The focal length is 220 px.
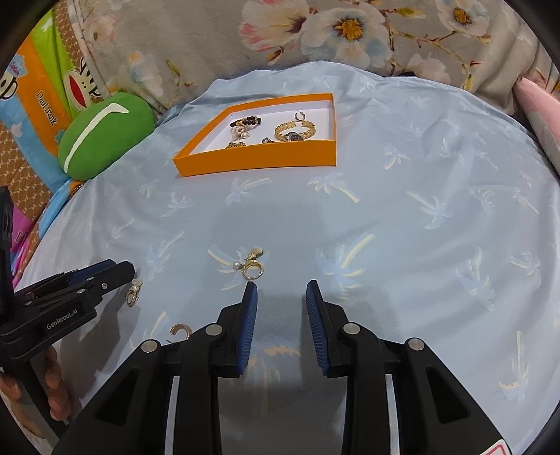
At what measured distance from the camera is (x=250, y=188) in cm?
21.7

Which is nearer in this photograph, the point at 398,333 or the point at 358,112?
the point at 398,333

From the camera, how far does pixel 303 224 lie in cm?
17.2

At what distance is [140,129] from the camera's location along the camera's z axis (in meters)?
0.480

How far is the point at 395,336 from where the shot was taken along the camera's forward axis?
0.102 m

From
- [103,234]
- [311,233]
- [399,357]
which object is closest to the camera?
[399,357]

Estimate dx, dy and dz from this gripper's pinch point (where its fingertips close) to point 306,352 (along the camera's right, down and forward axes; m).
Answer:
(0.013, 0.029, -0.021)

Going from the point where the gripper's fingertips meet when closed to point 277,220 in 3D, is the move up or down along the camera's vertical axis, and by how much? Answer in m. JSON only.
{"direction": "up", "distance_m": 0.049}

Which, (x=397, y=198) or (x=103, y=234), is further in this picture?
(x=103, y=234)

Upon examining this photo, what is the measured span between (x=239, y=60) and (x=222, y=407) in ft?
2.115

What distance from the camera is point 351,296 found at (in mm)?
125

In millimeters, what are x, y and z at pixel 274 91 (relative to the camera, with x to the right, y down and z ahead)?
(-14, -310, 394)

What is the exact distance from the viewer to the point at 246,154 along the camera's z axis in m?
0.227

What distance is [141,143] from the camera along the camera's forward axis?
0.441 metres

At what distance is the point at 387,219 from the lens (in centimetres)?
15.8

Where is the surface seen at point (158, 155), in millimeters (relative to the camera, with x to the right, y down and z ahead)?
(-241, -157, 356)

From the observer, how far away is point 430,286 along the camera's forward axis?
115 mm

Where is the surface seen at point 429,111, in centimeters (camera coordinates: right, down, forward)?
(25.6, -21.4, 26.4)

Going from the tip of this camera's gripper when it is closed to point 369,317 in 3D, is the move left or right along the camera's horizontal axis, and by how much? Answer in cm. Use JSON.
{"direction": "right", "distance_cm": 5.0}

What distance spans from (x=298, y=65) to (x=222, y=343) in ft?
1.825

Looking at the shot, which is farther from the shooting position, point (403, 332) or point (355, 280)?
point (355, 280)

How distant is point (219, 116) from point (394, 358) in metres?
0.416

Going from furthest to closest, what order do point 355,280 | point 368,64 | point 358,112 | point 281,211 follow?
point 368,64
point 358,112
point 281,211
point 355,280

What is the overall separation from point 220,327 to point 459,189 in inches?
9.47

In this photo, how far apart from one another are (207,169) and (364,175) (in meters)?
0.185

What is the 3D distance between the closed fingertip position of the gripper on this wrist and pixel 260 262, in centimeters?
3.5

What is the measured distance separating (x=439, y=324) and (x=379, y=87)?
1.440ft
